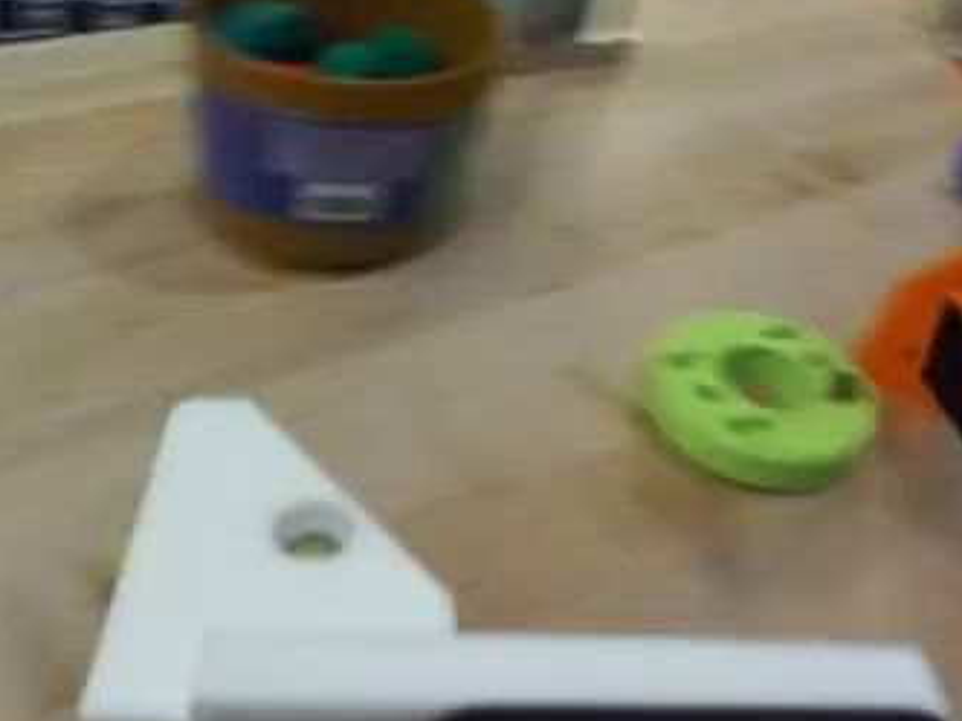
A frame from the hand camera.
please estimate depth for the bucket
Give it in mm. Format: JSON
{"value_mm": 425}
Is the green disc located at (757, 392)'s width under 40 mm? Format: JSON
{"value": false}
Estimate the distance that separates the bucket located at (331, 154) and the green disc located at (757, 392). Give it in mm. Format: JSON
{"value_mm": 200}
